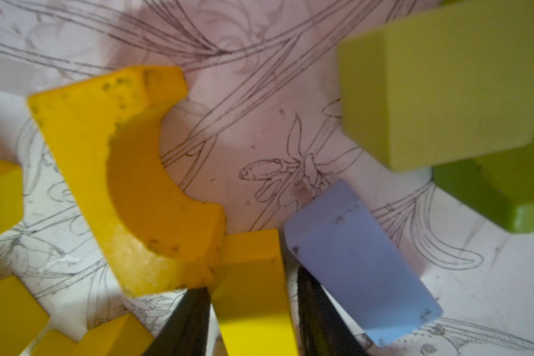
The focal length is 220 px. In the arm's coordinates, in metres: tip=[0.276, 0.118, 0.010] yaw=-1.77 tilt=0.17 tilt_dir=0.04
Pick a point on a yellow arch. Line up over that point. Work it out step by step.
Yellow arch: at (135, 181)
Spot straight below the gripper: (254, 281)
Offset right in the image ≈ -0.036 m
Offset up in the image ≈ 0.050 m
Image right, in the arm's axes = (cos(yaw), sin(yaw)) = (cos(-1.77), sin(-1.77)) = (-0.198, -0.980)
Image up, in the arm's axes = (-sin(yaw), cos(yaw)) = (0.980, -0.198)
Move = offset right * image right + offset up * image up = -0.036 * (-0.198, -0.980) + 0.050 * (0.980, -0.198) = (0.056, 0.025) m
Goal = tip + move = (0.276, 0.118) + (0.056, 0.025) = (0.332, 0.143) m
Distance to move = sqrt(0.056^2 + 0.025^2) = 0.061 m
Lined up before the move (within 0.02 m)? 0.061 >= 0.02, so no
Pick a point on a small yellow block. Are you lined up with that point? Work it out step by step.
Small yellow block: at (251, 256)
Spot straight below the gripper: (254, 281)
Offset right in the image ≈ -0.002 m
Offset up in the image ≈ 0.019 m
Image right, in the arm's axes = (cos(yaw), sin(yaw)) = (cos(-1.77), sin(-1.77)) = (-0.198, -0.980)
Image up, in the arm's axes = (-sin(yaw), cos(yaw)) = (0.980, -0.198)
Move = offset right * image right + offset up * image up = -0.002 * (-0.198, -0.980) + 0.019 * (0.980, -0.198) = (0.019, -0.002) m
Goal = tip + move = (0.276, 0.118) + (0.019, -0.002) = (0.295, 0.116) m
Distance to move = sqrt(0.019^2 + (-0.002)^2) = 0.019 m
Lined up (within 0.02 m)? 0.019 < 0.02, so yes
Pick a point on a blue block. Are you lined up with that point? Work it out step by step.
Blue block: at (359, 262)
Spot straight below the gripper: (254, 281)
Offset right in the image ≈ 0.037 m
Offset up in the image ≈ 0.021 m
Image right, in the arm's axes = (cos(yaw), sin(yaw)) = (cos(-1.77), sin(-1.77)) = (-0.198, -0.980)
Image up, in the arm's axes = (-sin(yaw), cos(yaw)) = (0.980, -0.198)
Move = offset right * image right + offset up * image up = 0.037 * (-0.198, -0.980) + 0.021 * (0.980, -0.198) = (0.013, -0.040) m
Goal = tip + move = (0.276, 0.118) + (0.013, -0.040) = (0.289, 0.078) m
Distance to move = sqrt(0.013^2 + (-0.040)^2) = 0.042 m
Lined up (within 0.02 m)? 0.042 >= 0.02, so no
